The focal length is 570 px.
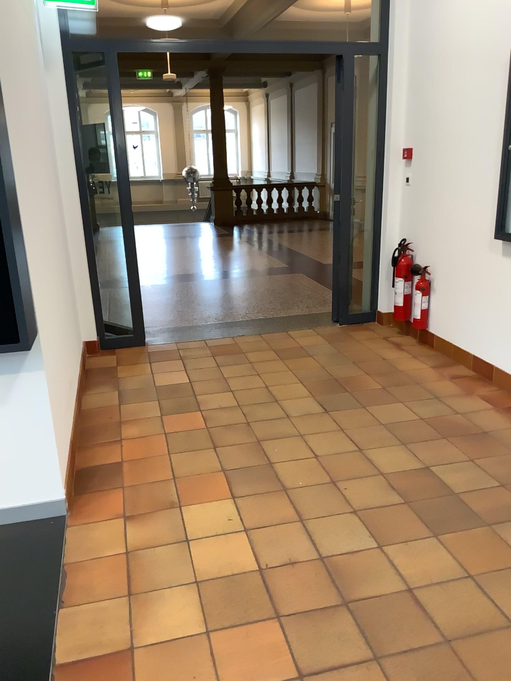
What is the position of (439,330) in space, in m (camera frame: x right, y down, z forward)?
(1.46, -0.02, 4.48)

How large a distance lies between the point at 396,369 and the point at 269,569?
2.30 m

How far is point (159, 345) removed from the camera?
4703 mm

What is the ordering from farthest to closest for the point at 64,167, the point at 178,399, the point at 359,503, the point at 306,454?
the point at 64,167 → the point at 178,399 → the point at 306,454 → the point at 359,503

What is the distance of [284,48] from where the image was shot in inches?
177

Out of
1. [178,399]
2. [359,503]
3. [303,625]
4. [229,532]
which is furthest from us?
[178,399]

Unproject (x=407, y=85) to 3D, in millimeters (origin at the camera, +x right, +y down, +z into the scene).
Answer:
(1250, -2029, 4633)

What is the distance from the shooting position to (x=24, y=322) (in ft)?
6.93

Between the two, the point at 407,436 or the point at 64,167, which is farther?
the point at 64,167

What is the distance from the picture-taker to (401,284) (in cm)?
479

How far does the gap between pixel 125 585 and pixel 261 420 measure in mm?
1470

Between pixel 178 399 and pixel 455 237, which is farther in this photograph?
pixel 455 237

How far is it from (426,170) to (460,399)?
6.25 ft

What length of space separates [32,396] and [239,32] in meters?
3.27

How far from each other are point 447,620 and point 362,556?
1.31 feet

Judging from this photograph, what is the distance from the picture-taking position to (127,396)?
3787mm

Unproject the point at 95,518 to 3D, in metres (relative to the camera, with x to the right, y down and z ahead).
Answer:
(-0.71, 0.83, 2.52)

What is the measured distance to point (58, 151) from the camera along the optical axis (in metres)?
4.10

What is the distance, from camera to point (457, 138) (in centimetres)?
399

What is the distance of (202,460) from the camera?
2.98 m

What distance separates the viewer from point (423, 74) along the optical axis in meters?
4.38

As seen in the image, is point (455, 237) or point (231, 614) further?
point (455, 237)

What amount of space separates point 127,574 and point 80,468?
0.90m
